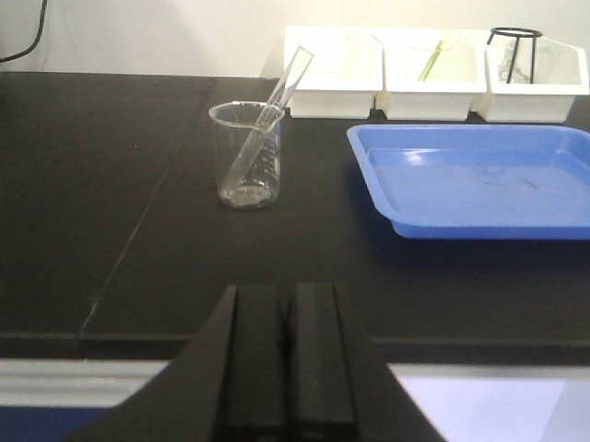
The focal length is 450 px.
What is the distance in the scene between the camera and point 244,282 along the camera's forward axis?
382 mm

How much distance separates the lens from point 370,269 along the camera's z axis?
1.311ft

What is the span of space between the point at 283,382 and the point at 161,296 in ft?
0.99

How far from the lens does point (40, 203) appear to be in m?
0.49

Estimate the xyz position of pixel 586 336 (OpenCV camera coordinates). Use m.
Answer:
(0.220, 0.100, 0.335)

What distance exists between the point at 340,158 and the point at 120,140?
31.6cm

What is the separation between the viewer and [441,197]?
0.51 meters

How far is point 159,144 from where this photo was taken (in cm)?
64.2

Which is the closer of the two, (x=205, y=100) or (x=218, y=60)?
(x=205, y=100)

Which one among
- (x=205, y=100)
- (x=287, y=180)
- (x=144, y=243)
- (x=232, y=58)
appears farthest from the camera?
(x=232, y=58)

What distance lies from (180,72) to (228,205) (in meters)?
0.58

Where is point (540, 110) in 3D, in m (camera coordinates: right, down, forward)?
(0.408, -0.146, 0.734)

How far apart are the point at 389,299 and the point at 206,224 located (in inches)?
7.75

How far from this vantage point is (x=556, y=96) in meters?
0.71

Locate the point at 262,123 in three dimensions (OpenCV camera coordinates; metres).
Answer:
(-0.024, -0.080, 0.468)

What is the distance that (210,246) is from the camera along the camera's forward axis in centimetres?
42.6

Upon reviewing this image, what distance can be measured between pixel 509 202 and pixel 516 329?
202 mm

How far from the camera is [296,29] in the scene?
0.88 m

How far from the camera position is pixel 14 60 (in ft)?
3.17

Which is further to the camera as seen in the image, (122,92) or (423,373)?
(122,92)

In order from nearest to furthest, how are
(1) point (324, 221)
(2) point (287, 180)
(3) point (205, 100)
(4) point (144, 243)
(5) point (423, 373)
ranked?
1. (5) point (423, 373)
2. (4) point (144, 243)
3. (1) point (324, 221)
4. (2) point (287, 180)
5. (3) point (205, 100)

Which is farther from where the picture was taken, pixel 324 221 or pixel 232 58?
pixel 232 58

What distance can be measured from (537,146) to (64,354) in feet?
2.03
